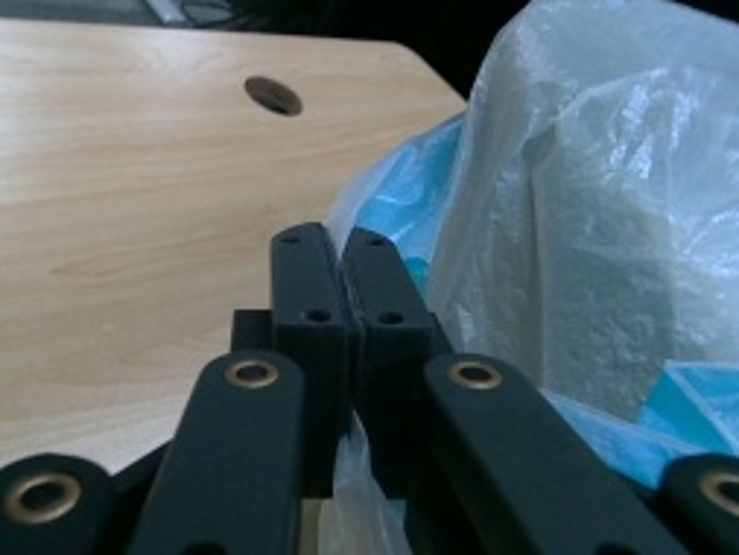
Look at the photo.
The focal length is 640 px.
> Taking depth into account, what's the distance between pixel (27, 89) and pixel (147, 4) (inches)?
63.0 inches
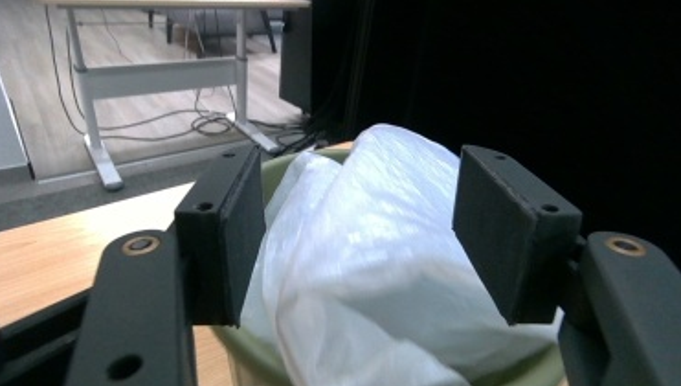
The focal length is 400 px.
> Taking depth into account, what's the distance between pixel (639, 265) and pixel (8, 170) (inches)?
78.2 inches
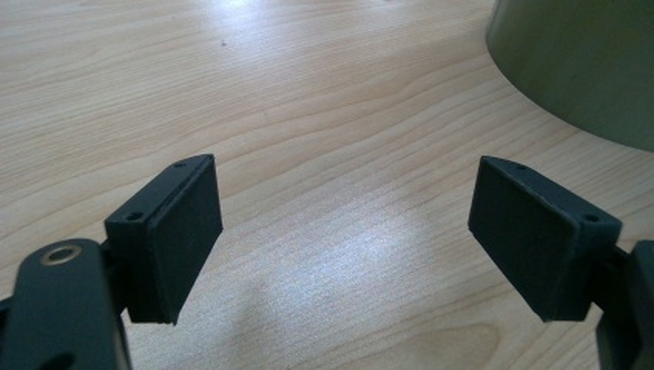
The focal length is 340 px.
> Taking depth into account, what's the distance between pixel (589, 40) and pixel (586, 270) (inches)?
5.3 inches
